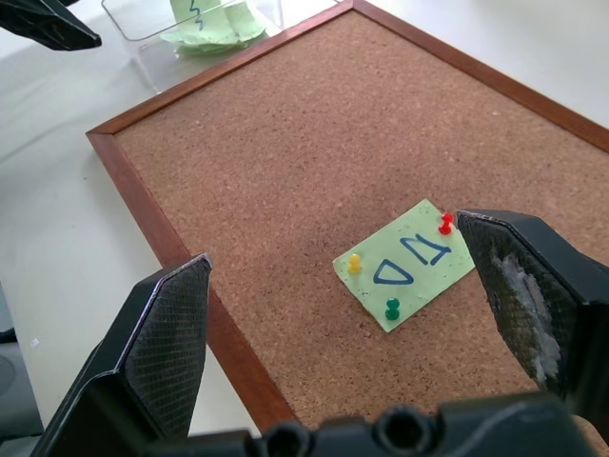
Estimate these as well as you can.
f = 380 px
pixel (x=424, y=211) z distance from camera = 0.240 m
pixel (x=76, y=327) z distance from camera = 0.219 m
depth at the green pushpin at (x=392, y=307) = 0.206 m
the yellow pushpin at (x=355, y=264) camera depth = 0.221 m
